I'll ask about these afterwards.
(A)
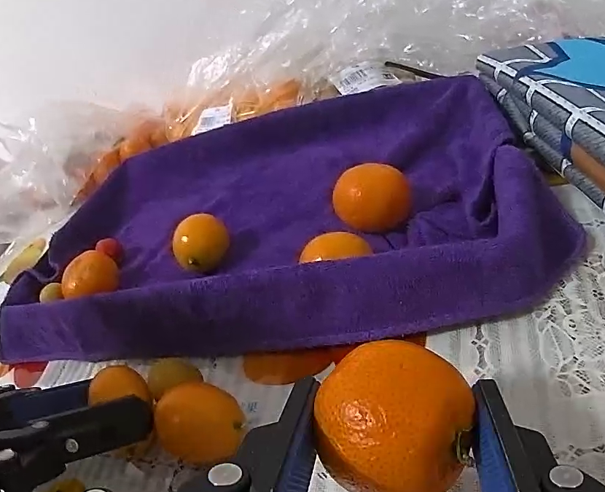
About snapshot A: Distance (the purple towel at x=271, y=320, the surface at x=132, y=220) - 23.9 centimetres
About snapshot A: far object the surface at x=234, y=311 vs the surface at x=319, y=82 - the surface at x=319, y=82
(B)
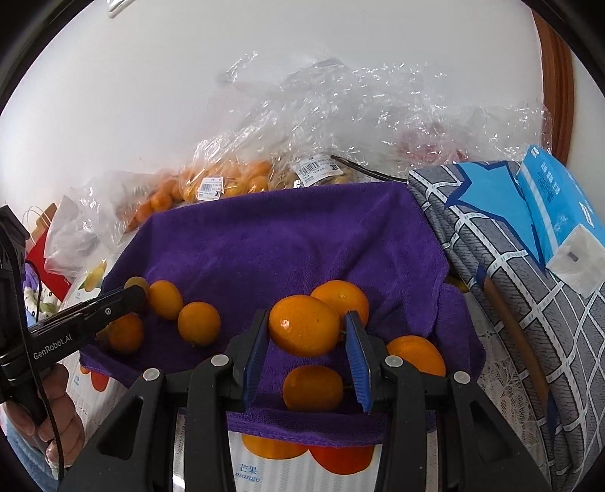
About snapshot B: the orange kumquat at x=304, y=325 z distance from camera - 9.9 centimetres
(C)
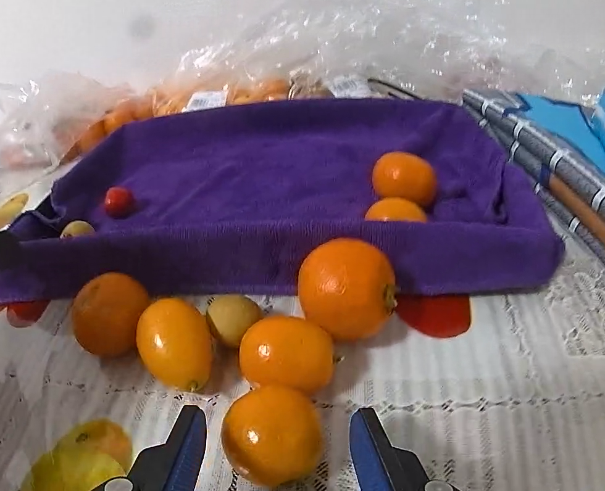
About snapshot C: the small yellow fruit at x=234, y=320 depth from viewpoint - 15.4 centimetres
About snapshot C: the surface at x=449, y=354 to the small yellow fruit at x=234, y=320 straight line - 9.4 centimetres
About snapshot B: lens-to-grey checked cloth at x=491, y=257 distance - 11.9 centimetres
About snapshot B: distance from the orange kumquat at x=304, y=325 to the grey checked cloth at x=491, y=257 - 12.9 centimetres
